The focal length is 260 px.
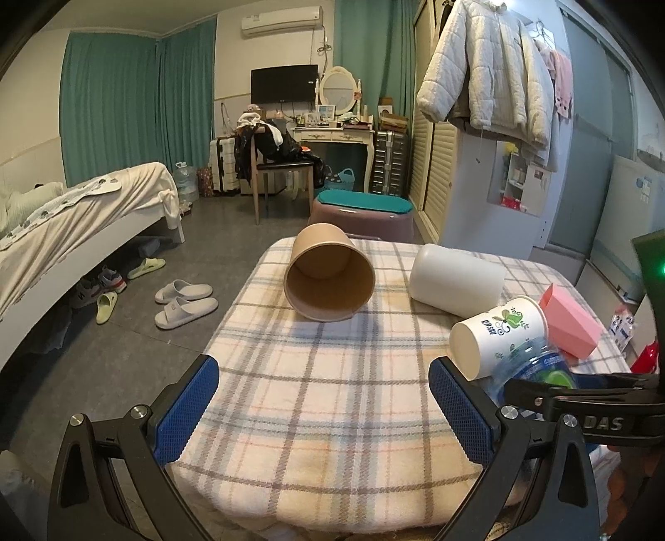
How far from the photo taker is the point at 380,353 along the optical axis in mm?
229

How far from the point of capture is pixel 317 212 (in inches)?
29.99

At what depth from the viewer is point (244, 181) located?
244.3 cm

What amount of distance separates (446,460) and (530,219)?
1.473 meters

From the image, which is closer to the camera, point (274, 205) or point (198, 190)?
point (274, 205)

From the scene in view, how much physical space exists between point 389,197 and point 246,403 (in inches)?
31.80

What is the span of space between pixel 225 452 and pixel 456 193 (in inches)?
50.83

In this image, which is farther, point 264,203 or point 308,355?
point 264,203

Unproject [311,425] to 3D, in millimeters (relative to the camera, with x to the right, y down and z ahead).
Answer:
(-8, 103, 168)

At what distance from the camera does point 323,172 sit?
1666mm

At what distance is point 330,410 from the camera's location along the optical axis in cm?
18.0

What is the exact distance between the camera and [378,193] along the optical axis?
2.227 metres

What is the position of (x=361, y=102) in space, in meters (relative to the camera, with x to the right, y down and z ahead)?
(0.387, -1.809, 2.047)

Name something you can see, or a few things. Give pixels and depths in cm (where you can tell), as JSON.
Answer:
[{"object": "plaid-covered table", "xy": [333, 416], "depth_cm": 17.5}, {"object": "plain white cup", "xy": [457, 280], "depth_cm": 23.4}, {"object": "pink faceted cup", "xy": [572, 327]}, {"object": "white printed paper cup", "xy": [499, 335], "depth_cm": 16.8}, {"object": "brown paper cup", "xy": [328, 273], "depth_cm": 31.2}, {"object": "hanging white jacket", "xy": [491, 71]}]

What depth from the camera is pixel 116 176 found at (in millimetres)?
971

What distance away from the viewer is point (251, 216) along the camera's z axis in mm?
2001

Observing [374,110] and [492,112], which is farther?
[374,110]

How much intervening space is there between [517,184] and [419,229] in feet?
2.781
